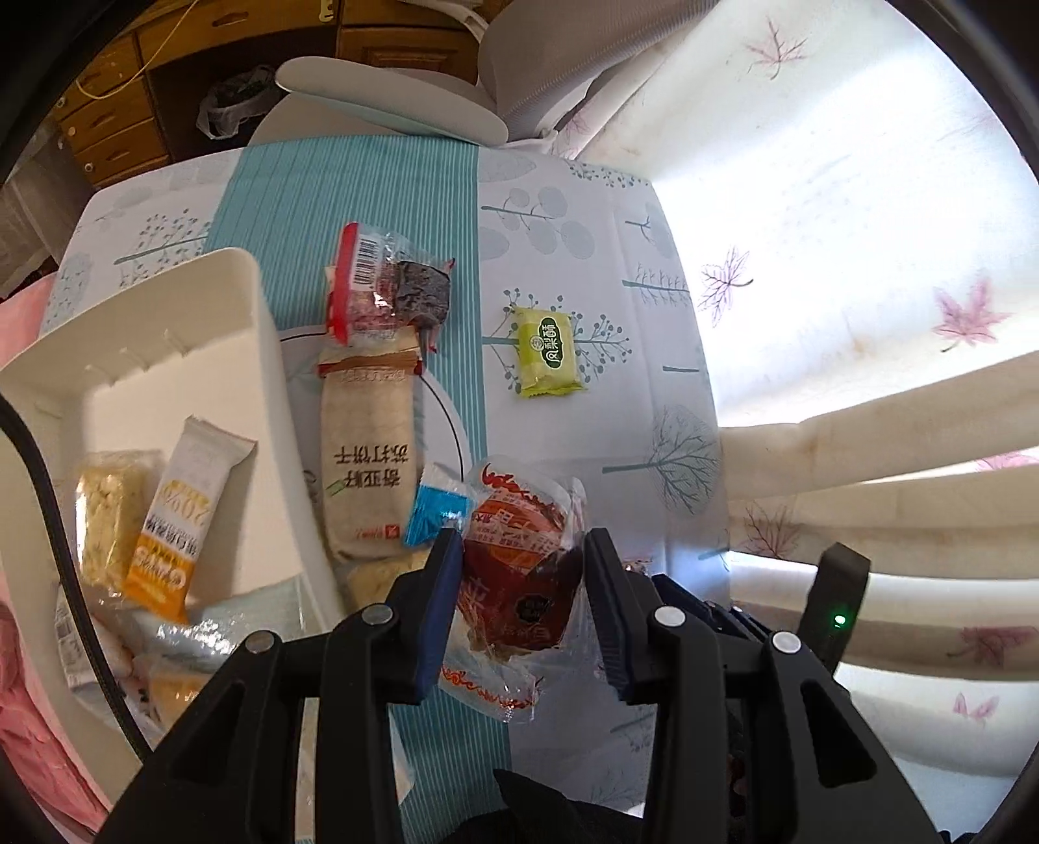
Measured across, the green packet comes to 4.2cm.
